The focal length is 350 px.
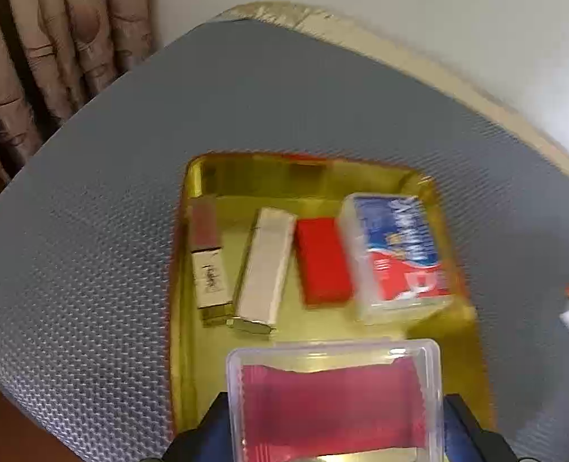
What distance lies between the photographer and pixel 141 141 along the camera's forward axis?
304 millimetres

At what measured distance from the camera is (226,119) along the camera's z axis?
1.066 ft

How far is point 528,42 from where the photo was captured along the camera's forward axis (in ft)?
1.11

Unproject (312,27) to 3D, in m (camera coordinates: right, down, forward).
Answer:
(0.026, -0.298, 0.441)

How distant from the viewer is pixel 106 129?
1.023ft

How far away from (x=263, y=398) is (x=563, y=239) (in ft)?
1.26

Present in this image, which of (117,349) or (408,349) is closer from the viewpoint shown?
(408,349)

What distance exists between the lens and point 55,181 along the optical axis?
277mm

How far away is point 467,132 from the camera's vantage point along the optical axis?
14.33 inches

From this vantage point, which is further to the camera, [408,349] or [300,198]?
[300,198]

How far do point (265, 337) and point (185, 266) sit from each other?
0.07 metres

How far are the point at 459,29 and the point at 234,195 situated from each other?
15.84 inches

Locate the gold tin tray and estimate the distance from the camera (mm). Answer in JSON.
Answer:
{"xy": [181, 365], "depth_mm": 196}

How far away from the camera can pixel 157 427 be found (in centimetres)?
18.5

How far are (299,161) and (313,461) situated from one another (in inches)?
7.71

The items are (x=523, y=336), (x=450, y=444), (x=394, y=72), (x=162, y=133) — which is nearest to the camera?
(x=450, y=444)

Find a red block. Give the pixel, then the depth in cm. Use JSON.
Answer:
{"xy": [322, 261], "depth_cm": 23.5}

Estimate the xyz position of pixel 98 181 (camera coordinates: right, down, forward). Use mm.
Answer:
(-167, -51, 278)

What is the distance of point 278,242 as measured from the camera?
0.23 meters
